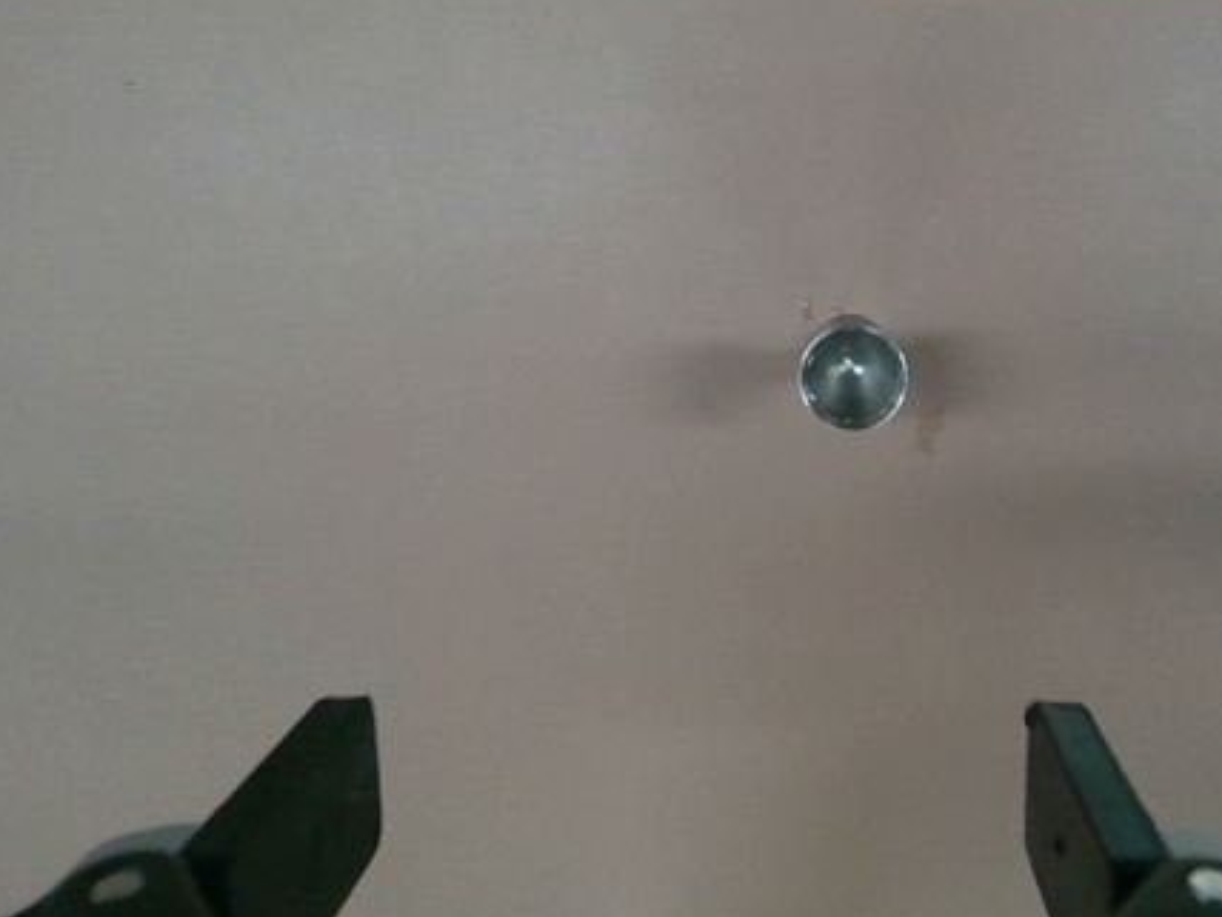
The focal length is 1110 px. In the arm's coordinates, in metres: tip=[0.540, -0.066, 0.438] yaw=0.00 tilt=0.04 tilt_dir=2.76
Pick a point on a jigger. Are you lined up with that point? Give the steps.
Jigger: pixel (849, 375)
Where the gripper would land: (781, 403)
Offset right in the image: about 0.036 m
Offset up in the image: about 0.018 m
Image right, in the arm's axes = (cos(yaw), sin(yaw)) = (cos(0.00), sin(0.00)) = (1.000, 0.000)
Image up, in the arm's axes = (-sin(yaw), cos(yaw)) = (0.000, 1.000)
Move = offset right * image right + offset up * image up = 0.036 * (1.000, 0.000) + 0.018 * (0.000, 1.000) = (0.036, 0.018) m
Goal = tip + move = (0.540, -0.066) + (0.036, 0.018) = (0.576, -0.048) m
Length of the move = sqrt(0.036^2 + 0.018^2) = 0.040 m
Lined up (within 0.02 m)? 0.040 >= 0.02, so no
